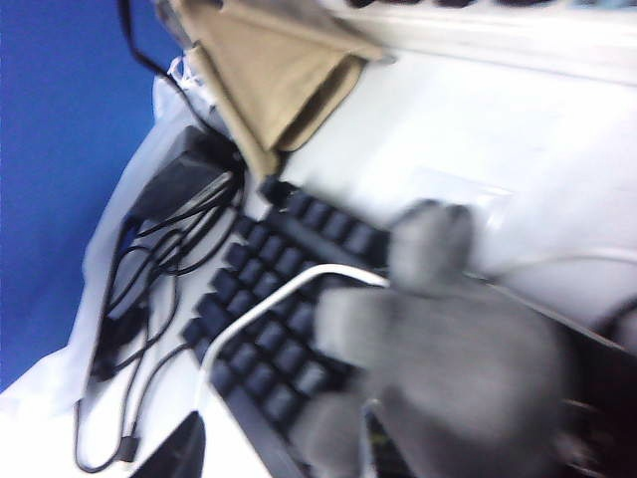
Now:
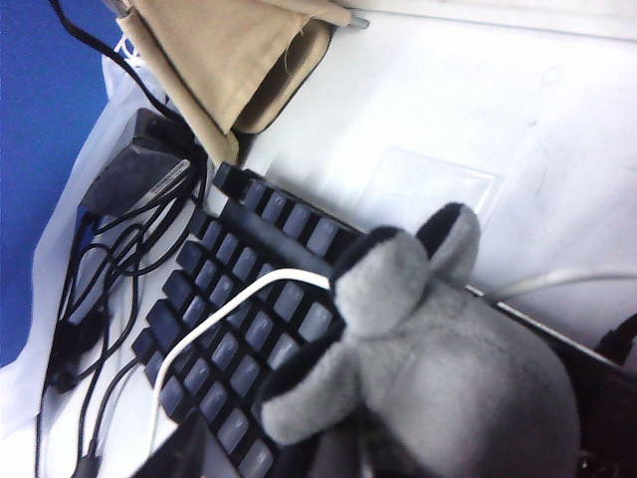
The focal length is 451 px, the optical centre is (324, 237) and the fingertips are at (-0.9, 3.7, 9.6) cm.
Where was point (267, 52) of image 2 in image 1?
[307, 81]
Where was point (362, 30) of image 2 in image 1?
[390, 65]
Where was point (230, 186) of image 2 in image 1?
[273, 195]
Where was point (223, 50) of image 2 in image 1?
[271, 78]
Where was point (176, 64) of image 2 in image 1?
[230, 89]
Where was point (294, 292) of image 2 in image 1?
[333, 283]
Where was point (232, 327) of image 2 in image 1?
[276, 314]
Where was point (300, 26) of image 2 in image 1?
[336, 60]
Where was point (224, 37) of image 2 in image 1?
[273, 67]
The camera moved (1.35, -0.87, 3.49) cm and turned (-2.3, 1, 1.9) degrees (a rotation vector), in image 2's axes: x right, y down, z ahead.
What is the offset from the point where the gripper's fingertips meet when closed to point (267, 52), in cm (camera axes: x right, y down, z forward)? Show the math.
Match in image 1: (307, 81)
Lens distortion: small
With the camera's turn undone = (307, 81) rotated by (2.3, -1, -1.9) degrees = (293, 61)
Parallax in x = 293 - 267 = 26 px
Pixels from centre = 293 - 324 = -31 px
Depth = (focal length * move right - pixels from centre * move ahead) / parallax = (451 * 1.35 - (-31) * 3.49) / 26 = (608.85 - (-108.19)) / 26 = 717.04 / 26 = 27.6 cm
Right of the camera = (x - centre x) * depth / focal length = (267 - 324) * 27.6 / 451 = -3.5 cm
Down from the camera = (y - centre y) * depth / focal length = (52 - 237) * 27.6 / 451 = -11.3 cm
From the fingertips = (right, down, depth) - fingertips = (-3.5, -11.3, 27.6) - (-0.9, 3.7, 9.6) = (-2.6, -15.0, 18.0) cm
Would closing now pinch that exact spot? no
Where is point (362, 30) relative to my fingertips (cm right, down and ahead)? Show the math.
Match in image 1: (390, 65)
Lens distortion: small
With the camera's turn undone = (390, 65) rotated by (2.3, -1, -1.9) degrees = (377, 42)
Parallax in x = 377 - 362 = 15 px
Pixels from centre = 377 - 324 = 53 px
Depth = (focal length * move right - pixels from centre * move ahead) / parallax = (451 * 1.35 - 53 * 3.49) / 15 = (608.85 - 184.97) / 15 = 423.88 / 15 = 28.3 cm
Right of the camera = (x - centre x) * depth / focal length = (362 - 324) * 28.3 / 451 = 2.4 cm
Down from the camera = (y - centre y) * depth / focal length = (30 - 237) * 28.3 / 451 = -13.0 cm
From the fingertips = (right, down, depth) - fingertips = (2.4, -13.0, 28.3) - (-0.9, 3.7, 9.6) = (3.3, -16.7, 18.7) cm
Would closing now pinch that exact spot? no
